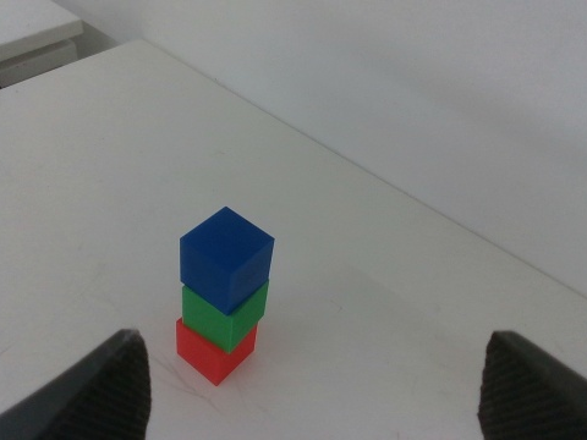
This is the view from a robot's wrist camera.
1. How far laterally do the gripper fingers have to travel to be aligned with the green cube located at 220,328?
(1) right by 0.063 m
(2) left by 0.063 m
2
2. How far laterally do the gripper fingers have to travel to be aligned with the blue cube located at 225,246?
(1) right by 0.055 m
(2) left by 0.055 m
2
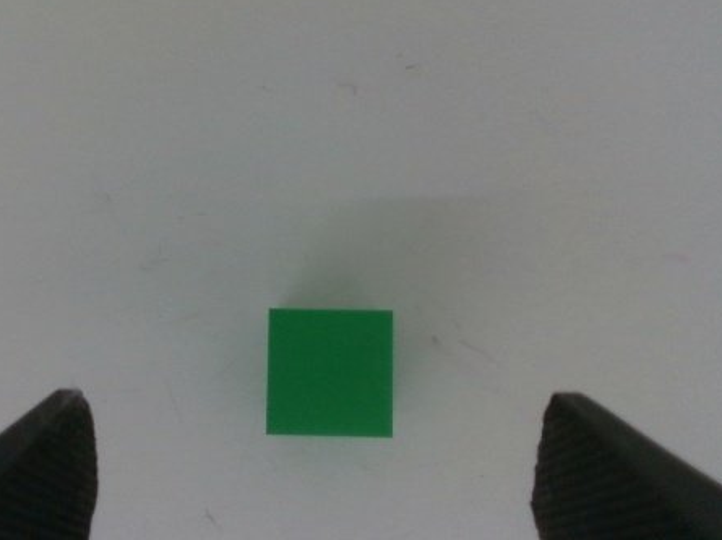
3. How far laterally do the gripper fingers have to travel to be aligned with the green cube?
Right by 0.013 m
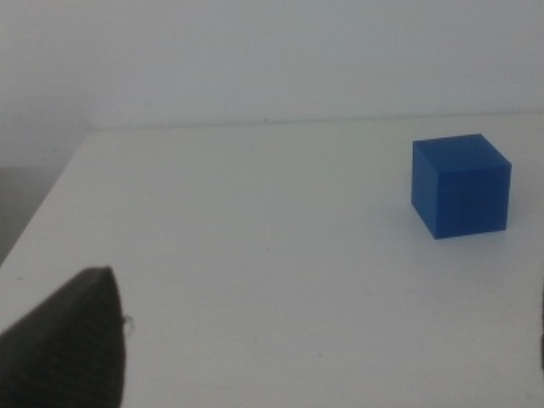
4. How far laterally do the gripper fingers have to travel to be aligned with the blue cube?
(1) left by 0.090 m
(2) right by 0.090 m
2
